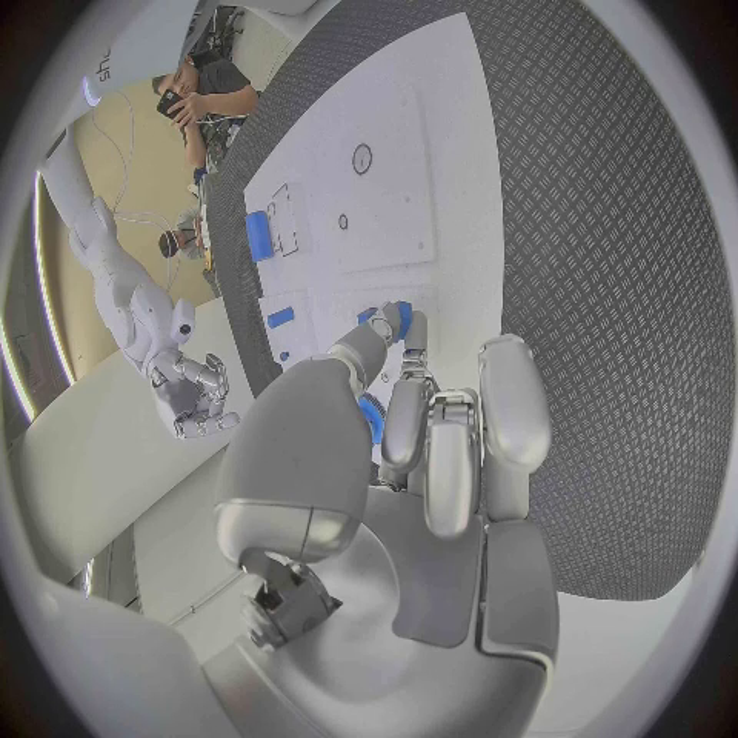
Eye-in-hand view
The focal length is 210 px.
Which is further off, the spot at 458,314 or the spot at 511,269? spot at 458,314
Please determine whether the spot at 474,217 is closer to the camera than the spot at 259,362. yes
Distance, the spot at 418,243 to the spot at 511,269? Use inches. 2.7
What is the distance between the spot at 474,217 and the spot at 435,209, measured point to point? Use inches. 1.1
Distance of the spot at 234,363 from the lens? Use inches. 50.7
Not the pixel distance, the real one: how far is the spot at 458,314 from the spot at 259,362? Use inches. 19.5
